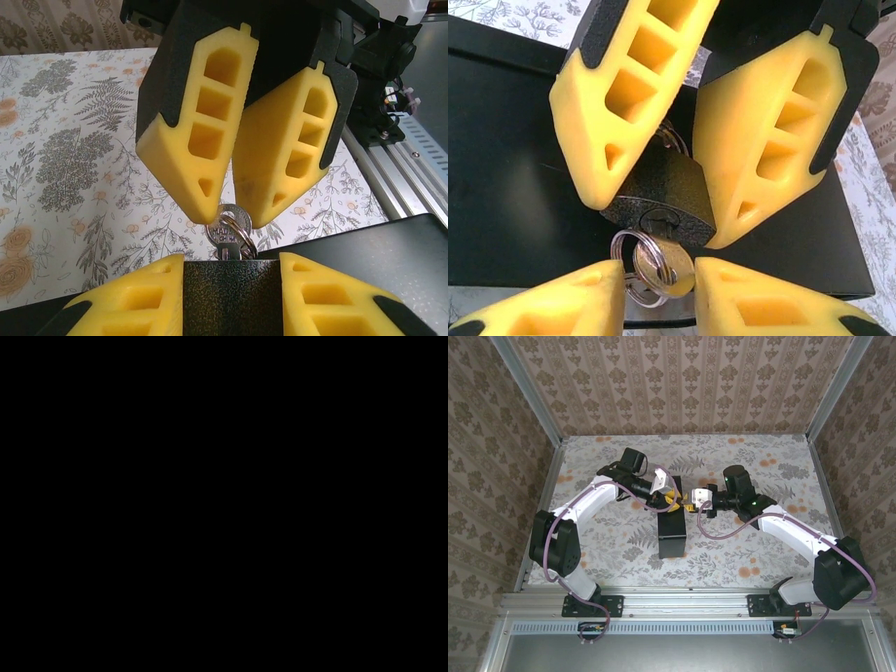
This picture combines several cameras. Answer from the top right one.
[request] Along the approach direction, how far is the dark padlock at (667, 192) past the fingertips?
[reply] Roughly 0.5 inches ahead of the tips.
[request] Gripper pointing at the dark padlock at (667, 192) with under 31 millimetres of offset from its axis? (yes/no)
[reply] Yes
